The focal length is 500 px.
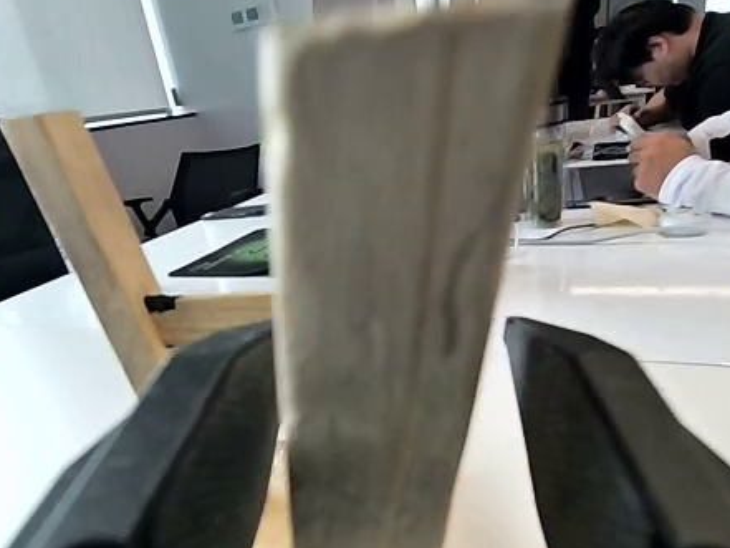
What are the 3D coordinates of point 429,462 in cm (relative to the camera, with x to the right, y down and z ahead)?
(1.0, 2.8, 7.3)

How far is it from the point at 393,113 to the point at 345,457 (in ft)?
0.158

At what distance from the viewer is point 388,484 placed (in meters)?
0.075

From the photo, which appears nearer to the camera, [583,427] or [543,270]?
[583,427]

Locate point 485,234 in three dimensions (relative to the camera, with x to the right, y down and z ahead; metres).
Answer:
(0.015, -0.005, 0.061)

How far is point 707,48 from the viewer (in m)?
1.247

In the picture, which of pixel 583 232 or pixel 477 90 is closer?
pixel 477 90

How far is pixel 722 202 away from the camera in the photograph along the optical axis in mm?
692

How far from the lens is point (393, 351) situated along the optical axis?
0.218 ft

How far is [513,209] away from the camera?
61 millimetres

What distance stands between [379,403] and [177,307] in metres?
0.213

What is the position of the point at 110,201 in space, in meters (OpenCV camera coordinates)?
(-0.127, -0.036, 0.262)

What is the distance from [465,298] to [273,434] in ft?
0.150

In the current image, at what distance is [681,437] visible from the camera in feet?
0.192

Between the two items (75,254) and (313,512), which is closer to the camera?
(313,512)

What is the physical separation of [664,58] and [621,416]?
1.564 m

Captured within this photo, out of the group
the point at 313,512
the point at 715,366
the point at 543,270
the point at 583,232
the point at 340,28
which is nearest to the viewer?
the point at 340,28

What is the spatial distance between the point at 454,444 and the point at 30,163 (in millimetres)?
245

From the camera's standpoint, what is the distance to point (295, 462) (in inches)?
2.92

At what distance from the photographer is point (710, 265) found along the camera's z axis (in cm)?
55.1

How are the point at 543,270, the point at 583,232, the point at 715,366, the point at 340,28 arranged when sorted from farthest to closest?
the point at 583,232
the point at 543,270
the point at 715,366
the point at 340,28

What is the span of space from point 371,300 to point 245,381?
0.089 ft

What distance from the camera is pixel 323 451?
73 millimetres
